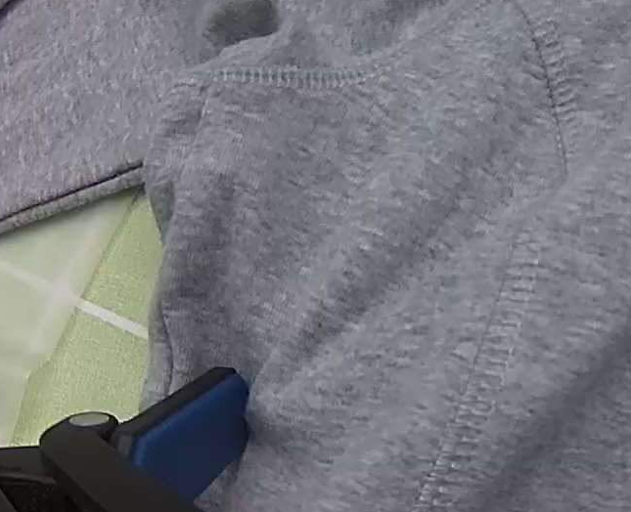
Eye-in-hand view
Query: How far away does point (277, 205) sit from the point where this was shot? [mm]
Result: 149 mm.
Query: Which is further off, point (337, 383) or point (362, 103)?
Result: Point (362, 103).
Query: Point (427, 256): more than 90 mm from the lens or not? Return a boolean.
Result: True
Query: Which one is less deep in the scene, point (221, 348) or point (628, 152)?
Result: Point (628, 152).
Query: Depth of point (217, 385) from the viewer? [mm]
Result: 131 mm.
